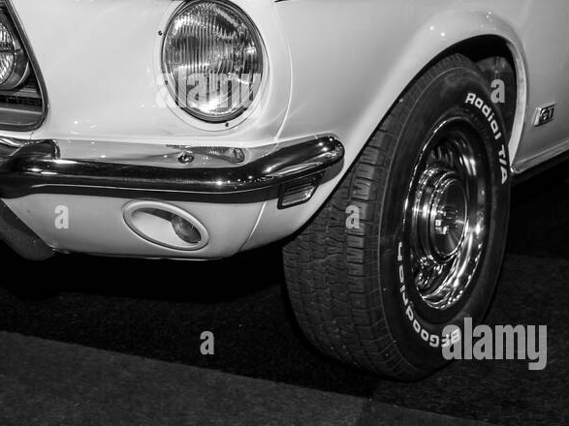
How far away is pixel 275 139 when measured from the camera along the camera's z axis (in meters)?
1.63

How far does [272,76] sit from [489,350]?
3.47 ft

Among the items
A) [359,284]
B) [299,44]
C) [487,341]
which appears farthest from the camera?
[487,341]

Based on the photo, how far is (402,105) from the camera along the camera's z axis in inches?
76.2

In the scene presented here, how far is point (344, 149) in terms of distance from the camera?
1751 mm

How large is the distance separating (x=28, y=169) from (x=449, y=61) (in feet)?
3.11

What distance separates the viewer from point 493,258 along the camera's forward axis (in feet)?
7.87

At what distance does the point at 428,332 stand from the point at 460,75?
0.56 m

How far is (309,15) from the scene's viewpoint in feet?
5.43

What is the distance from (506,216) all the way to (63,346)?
1.13 metres

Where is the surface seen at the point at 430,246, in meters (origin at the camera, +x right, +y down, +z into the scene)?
(0.33, 0.07, 2.22)

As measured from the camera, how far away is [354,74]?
5.76 ft

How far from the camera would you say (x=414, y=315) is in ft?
6.83

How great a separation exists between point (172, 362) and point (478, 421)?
70cm

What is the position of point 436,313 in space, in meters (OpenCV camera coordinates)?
(0.34, 0.22, 2.20)

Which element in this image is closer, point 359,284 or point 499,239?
point 359,284

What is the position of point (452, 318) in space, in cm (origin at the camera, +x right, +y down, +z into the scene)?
(38, 24, 226)

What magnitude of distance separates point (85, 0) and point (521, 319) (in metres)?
1.46

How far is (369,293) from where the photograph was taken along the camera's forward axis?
75.9 inches

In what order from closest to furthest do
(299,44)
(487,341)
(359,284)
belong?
(299,44)
(359,284)
(487,341)

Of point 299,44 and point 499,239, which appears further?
point 499,239

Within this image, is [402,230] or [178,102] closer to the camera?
[178,102]

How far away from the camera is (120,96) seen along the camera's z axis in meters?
1.65
